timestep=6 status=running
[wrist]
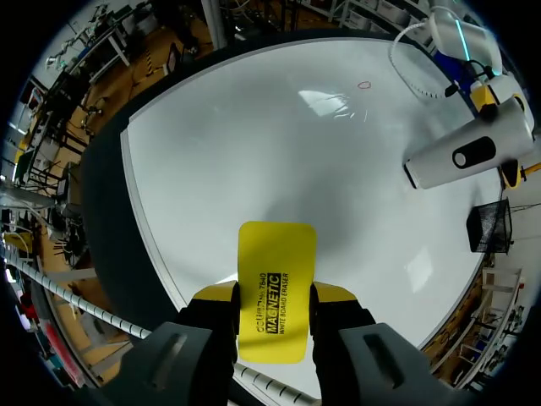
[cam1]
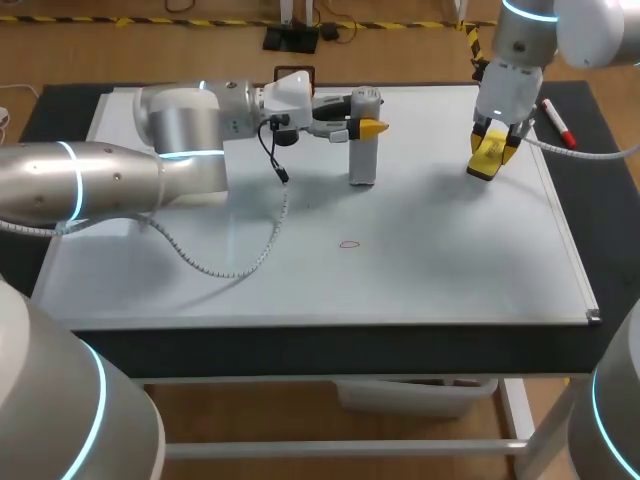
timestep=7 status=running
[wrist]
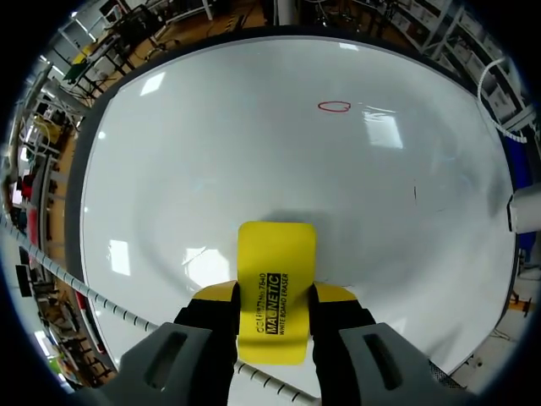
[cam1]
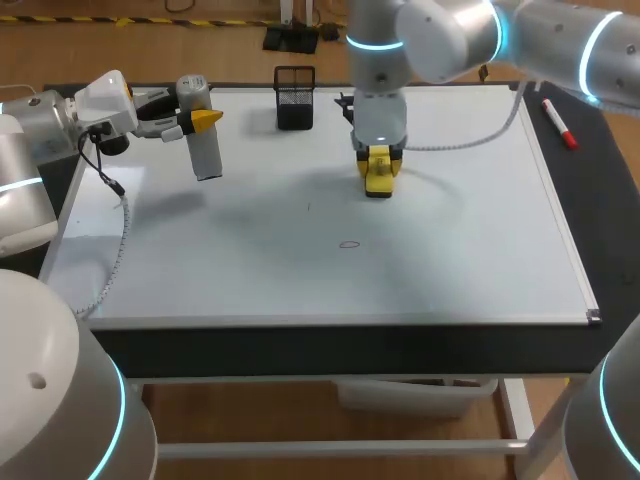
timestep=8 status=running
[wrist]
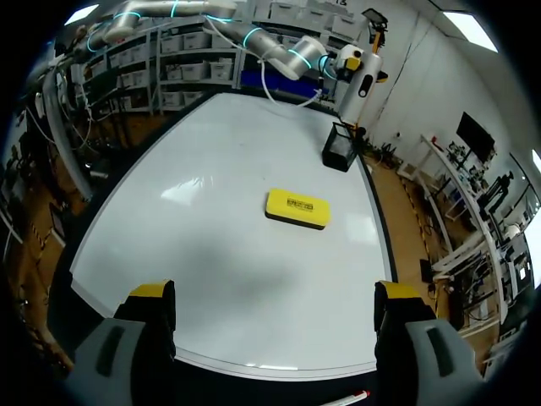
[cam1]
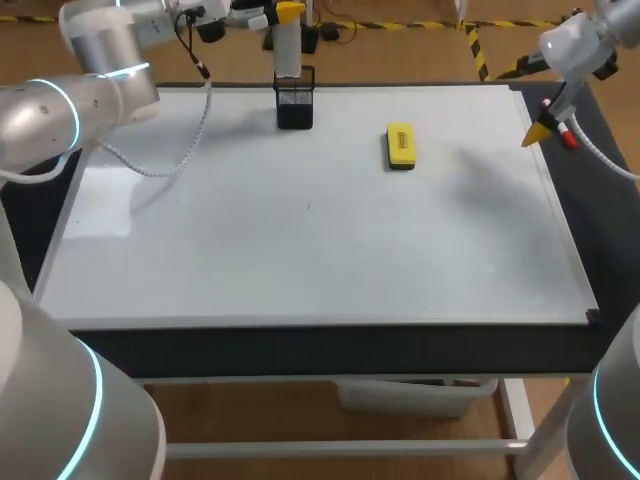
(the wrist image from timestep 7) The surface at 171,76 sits 0.173 meters from the camera.
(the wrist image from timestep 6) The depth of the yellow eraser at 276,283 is 0.095 meters.
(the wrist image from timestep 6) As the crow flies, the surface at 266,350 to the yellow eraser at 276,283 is 0.052 meters.
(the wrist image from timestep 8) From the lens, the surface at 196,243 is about 0.249 meters away.
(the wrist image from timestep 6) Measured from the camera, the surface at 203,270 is 0.170 meters away.
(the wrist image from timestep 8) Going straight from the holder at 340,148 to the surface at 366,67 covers 0.210 meters.
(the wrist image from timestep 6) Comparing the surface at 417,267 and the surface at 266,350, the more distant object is the surface at 417,267.
